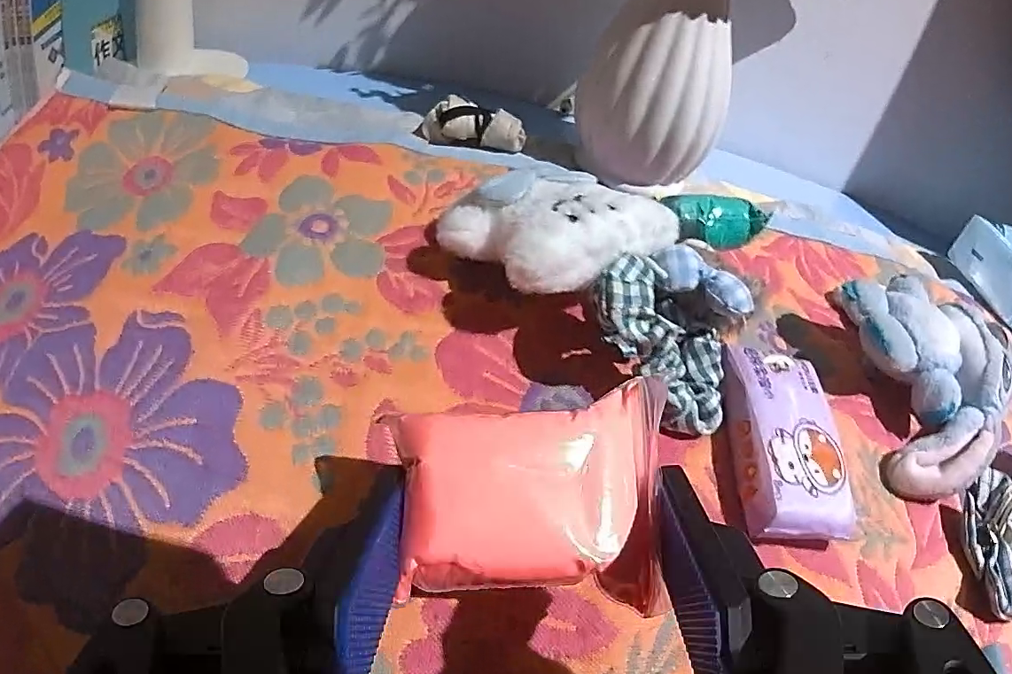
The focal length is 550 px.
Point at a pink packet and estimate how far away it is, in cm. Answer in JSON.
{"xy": [525, 499], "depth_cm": 10.8}
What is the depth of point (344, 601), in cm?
7.0
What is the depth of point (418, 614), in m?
0.127
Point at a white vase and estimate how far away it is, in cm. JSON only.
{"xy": [658, 92], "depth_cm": 26.6}
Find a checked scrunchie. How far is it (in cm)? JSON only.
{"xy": [658, 322], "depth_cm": 17.4}
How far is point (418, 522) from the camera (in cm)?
10.4
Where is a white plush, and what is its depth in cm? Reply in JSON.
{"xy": [561, 229], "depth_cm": 18.2}
